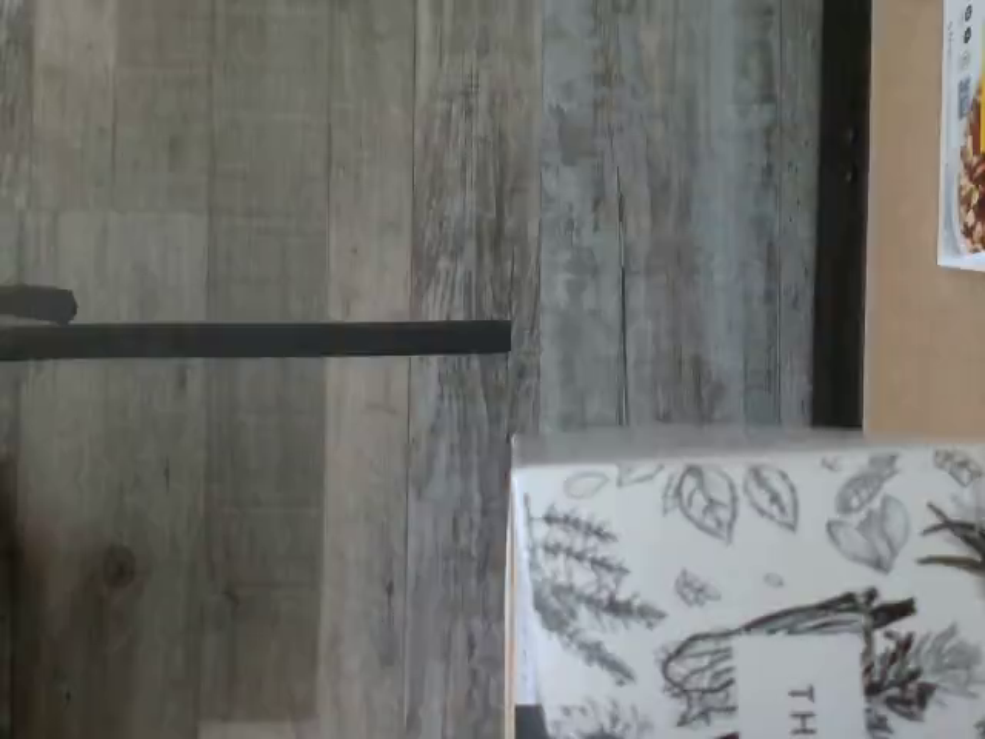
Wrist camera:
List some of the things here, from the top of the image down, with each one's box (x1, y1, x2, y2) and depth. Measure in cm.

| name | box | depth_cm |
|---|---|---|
| black metal bar | [813, 0, 873, 428] | 49.0 |
| black metal bar | [0, 320, 511, 362] | 50.9 |

